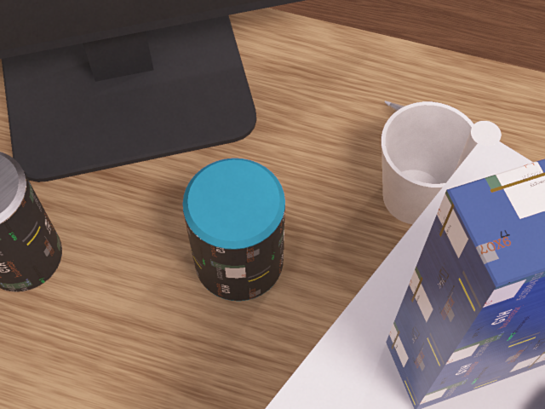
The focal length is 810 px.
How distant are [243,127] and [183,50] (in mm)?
104

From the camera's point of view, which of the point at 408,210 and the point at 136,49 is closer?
the point at 408,210

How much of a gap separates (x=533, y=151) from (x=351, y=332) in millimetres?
382

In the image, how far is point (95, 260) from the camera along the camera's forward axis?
0.680m

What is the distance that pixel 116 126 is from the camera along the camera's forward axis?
0.730 metres

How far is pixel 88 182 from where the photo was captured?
2.345ft

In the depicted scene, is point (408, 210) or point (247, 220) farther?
point (408, 210)

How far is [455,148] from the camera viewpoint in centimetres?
67.0

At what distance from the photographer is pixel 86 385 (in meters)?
0.631

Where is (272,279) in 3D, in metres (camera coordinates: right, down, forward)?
(0.000, 0.060, 0.652)

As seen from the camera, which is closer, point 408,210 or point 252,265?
point 252,265

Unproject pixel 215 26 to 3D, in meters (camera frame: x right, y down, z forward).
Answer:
(-0.055, -0.171, 0.784)

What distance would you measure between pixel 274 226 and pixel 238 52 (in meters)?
0.255

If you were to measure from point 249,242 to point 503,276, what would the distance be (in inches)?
12.72

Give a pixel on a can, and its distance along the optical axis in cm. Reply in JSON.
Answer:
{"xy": [236, 227], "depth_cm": 57.2}

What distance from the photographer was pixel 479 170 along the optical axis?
0.467 m

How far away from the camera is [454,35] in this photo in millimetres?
1770

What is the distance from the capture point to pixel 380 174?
71.9 cm
